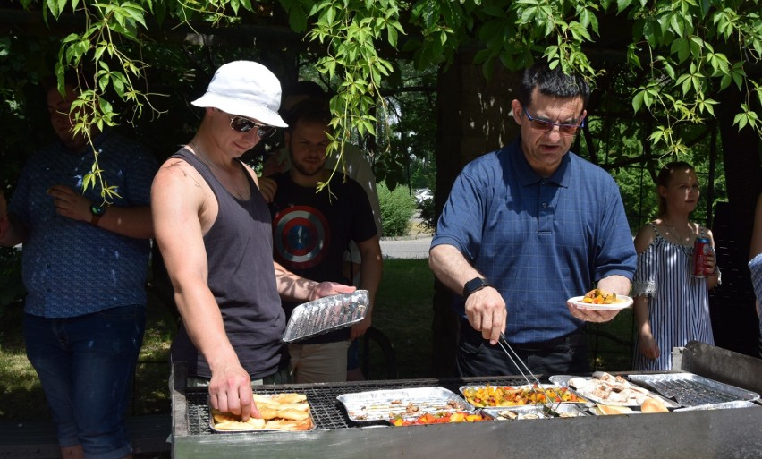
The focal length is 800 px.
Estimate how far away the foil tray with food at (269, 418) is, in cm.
217.0
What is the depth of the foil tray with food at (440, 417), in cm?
225.2
